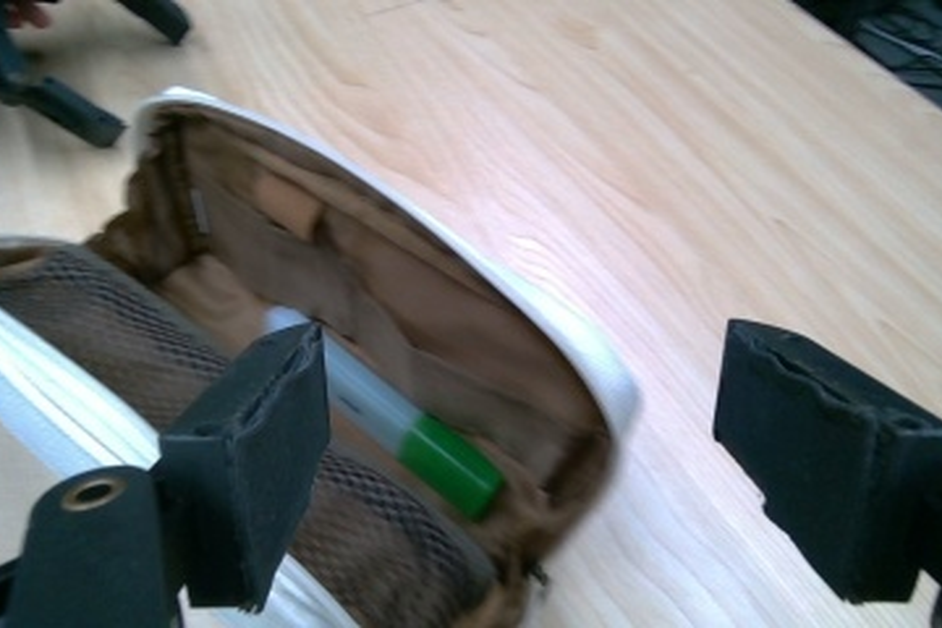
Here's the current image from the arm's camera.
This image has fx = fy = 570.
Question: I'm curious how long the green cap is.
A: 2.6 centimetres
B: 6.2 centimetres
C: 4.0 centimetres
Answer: C

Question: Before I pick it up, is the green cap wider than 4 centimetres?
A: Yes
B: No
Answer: B

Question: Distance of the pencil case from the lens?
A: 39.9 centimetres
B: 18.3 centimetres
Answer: B

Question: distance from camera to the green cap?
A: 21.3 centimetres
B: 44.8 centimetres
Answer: A

